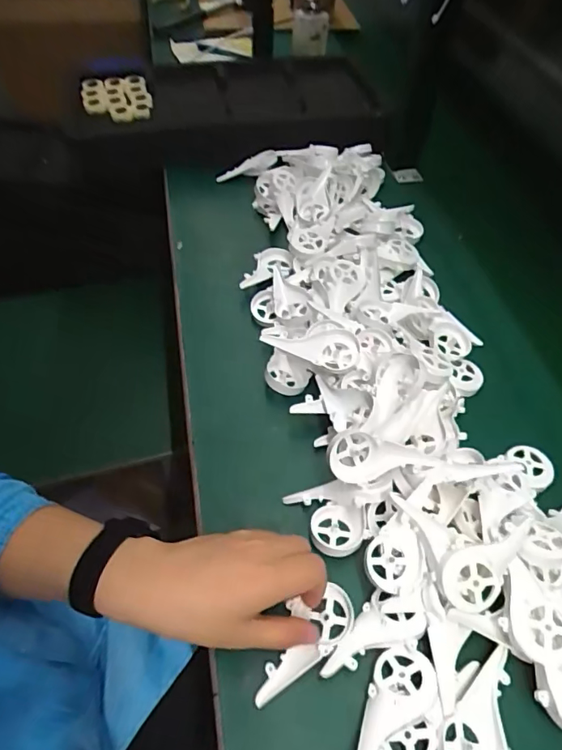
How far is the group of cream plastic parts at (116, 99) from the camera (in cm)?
78.6
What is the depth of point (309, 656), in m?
0.368
